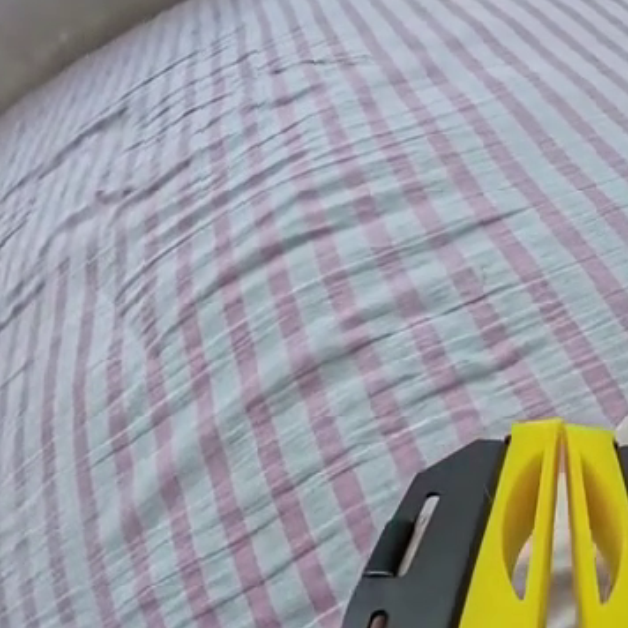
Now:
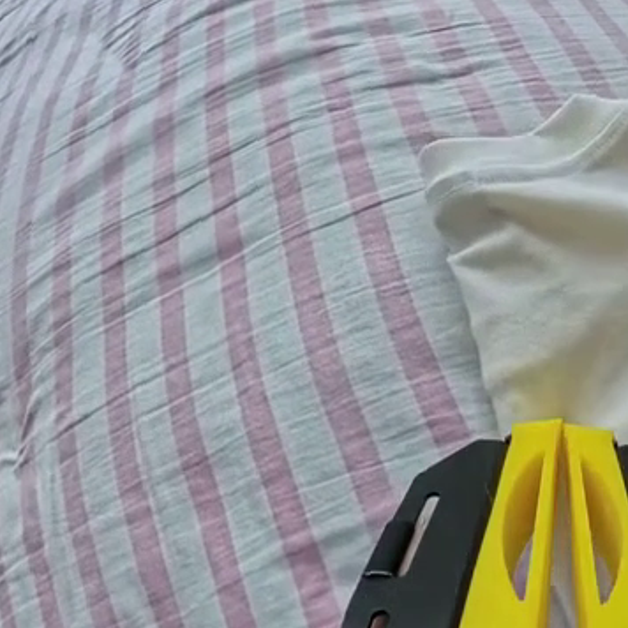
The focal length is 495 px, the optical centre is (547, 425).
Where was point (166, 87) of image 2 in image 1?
[195, 387]
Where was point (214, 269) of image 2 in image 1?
[306, 625]
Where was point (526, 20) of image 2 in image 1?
[559, 267]
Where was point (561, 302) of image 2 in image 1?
out of view
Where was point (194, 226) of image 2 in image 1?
[273, 576]
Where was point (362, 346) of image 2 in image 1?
out of view
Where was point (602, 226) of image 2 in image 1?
out of view
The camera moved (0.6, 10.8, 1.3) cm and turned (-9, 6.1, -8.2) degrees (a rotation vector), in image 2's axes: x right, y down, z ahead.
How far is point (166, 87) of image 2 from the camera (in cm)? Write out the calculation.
In image 1: (195, 387)
Lens distortion: too large to triangulate
Depth by eye: about 19.2 cm
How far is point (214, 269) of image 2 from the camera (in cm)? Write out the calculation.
In image 1: (306, 625)
Lens distortion: too large to triangulate
Depth by eye: about 18.0 cm
